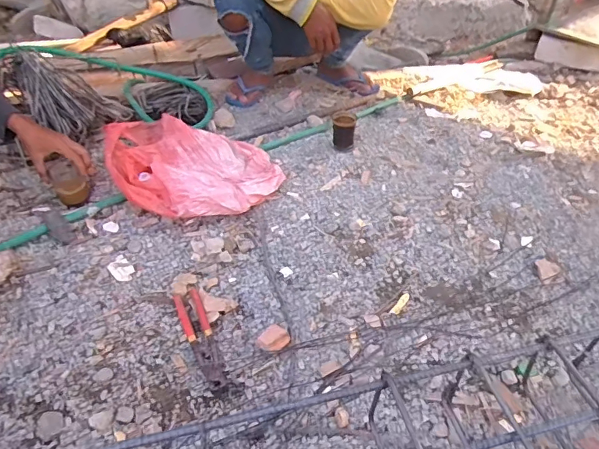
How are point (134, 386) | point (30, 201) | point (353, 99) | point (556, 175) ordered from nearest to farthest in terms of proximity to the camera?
point (134, 386)
point (30, 201)
point (556, 175)
point (353, 99)

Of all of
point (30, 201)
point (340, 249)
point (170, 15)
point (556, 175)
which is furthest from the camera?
point (170, 15)

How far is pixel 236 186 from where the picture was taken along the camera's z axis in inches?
41.90

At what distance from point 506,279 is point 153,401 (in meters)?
0.705

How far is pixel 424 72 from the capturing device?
1.764 metres

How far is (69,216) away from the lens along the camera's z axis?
1031 mm

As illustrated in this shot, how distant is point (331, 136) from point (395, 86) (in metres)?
0.463

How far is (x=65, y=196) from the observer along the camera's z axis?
3.628 ft

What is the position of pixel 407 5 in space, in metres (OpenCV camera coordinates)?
(0.540, -1.089, 2.286)

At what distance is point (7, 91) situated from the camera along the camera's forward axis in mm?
1272

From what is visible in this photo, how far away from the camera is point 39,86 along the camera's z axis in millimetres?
1203

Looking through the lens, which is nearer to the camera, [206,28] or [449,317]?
[449,317]

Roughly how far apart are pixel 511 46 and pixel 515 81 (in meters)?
0.442

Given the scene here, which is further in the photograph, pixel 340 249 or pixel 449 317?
pixel 340 249

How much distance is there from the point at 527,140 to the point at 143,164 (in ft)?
3.569

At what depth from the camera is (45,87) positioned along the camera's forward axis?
1199 millimetres

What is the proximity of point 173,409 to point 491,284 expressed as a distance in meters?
0.642

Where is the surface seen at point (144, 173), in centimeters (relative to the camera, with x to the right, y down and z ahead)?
(-35.6, -11.7, 106.4)

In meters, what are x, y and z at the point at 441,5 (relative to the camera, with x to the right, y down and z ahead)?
(0.721, -1.110, 2.327)

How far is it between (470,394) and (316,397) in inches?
9.75

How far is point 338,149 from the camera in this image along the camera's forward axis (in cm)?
130.7

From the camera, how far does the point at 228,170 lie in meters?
1.143

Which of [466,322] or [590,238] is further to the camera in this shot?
[590,238]
